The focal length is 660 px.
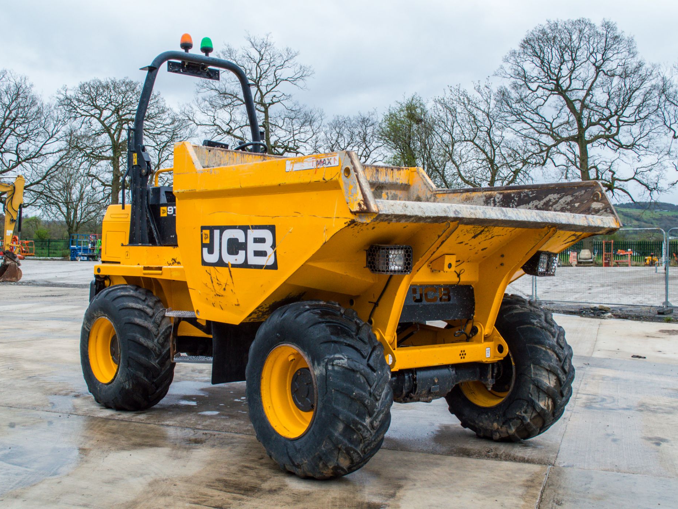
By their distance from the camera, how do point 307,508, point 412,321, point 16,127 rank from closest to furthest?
point 307,508, point 412,321, point 16,127

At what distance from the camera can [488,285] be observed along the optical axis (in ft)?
14.4

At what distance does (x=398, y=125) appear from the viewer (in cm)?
2584

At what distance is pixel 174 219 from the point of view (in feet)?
18.0

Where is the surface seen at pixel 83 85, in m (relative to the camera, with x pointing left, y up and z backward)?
(12.01, 7.97, -31.27)

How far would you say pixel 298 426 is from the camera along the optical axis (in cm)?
394

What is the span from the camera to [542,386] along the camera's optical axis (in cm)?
436

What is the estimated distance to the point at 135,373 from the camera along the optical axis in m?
5.16

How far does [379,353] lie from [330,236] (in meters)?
0.71

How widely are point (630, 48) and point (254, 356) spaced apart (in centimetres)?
2641

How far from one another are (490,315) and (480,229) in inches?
30.4

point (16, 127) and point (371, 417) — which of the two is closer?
point (371, 417)

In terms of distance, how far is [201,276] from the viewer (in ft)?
14.7

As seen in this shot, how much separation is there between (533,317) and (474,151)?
868 inches

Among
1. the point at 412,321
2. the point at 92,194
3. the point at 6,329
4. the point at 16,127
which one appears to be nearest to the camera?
the point at 412,321

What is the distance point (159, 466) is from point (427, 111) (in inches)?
929

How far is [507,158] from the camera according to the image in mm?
25754

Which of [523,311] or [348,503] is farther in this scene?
[523,311]

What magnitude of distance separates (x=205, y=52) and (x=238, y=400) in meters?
3.03

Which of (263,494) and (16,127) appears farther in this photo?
(16,127)

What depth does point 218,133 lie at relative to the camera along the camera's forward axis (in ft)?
85.8

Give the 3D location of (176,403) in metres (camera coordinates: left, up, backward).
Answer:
(1.42, -1.30, -5.81)

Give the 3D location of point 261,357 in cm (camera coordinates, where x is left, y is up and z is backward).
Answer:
(46, -61, -397)
